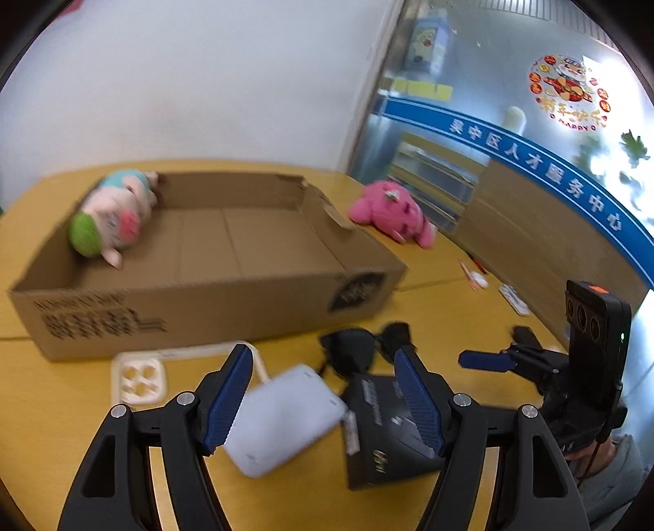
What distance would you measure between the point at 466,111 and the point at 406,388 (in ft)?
3.125

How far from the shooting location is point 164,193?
0.375m

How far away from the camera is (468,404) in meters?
0.066

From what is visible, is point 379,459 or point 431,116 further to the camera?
point 431,116

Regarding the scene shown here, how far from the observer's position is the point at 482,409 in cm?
6.2

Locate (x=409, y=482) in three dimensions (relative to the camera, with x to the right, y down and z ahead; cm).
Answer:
(7.8, 18.4, 16.5)

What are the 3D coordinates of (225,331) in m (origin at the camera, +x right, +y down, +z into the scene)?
(-0.094, 0.048, 0.224)

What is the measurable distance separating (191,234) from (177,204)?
0.347 feet

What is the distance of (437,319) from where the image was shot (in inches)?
15.08

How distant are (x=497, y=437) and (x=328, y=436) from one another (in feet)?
0.556

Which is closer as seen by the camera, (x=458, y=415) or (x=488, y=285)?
(x=458, y=415)

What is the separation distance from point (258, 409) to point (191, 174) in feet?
1.353

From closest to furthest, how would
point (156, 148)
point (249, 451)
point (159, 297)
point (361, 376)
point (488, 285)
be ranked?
point (249, 451) < point (159, 297) < point (361, 376) < point (488, 285) < point (156, 148)

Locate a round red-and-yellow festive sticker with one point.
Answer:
(569, 94)

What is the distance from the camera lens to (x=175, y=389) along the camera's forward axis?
0.180m

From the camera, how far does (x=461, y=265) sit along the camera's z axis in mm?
614

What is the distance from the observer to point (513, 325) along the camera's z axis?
44.6 centimetres

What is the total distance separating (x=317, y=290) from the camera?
0.793 feet
